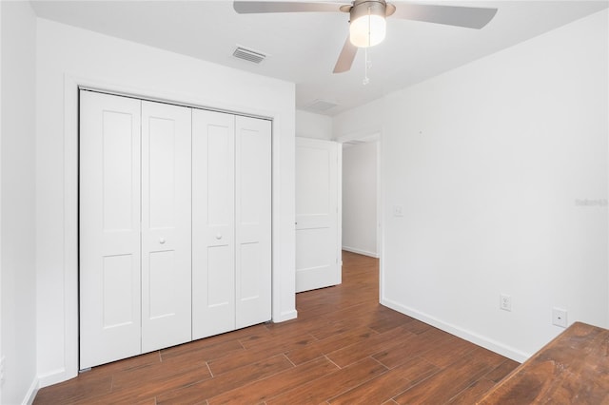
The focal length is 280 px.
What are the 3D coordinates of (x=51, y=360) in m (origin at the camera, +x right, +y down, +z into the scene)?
(-1.72, 1.08, 1.93)

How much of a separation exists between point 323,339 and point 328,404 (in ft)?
2.69

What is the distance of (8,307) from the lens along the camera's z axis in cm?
148

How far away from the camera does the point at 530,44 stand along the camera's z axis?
84.6 inches

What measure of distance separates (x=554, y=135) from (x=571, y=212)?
1.84ft

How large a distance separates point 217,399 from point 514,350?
2245 mm

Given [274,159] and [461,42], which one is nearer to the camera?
[461,42]

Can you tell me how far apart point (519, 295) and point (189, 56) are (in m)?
3.33

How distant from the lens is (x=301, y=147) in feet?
12.5

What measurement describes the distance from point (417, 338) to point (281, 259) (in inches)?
57.8

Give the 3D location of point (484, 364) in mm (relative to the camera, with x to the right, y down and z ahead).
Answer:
(1366, 1229, 2156)

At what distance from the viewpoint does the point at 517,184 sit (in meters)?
2.25

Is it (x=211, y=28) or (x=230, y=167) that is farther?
(x=230, y=167)

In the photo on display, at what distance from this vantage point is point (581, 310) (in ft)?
6.31

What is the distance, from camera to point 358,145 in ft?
21.2

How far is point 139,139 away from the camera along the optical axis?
2.27 metres

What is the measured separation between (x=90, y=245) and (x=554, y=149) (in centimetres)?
345

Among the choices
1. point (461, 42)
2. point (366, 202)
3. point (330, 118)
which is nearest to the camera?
point (461, 42)

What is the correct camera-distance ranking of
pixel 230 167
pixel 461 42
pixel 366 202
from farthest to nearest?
pixel 366 202
pixel 230 167
pixel 461 42

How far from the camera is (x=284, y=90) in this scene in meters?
2.94

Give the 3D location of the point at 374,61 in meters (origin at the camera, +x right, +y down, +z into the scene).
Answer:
(0.61, -1.24, 2.50)

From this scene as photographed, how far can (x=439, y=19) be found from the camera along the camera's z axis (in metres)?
1.47

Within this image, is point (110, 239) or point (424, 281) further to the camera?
point (424, 281)
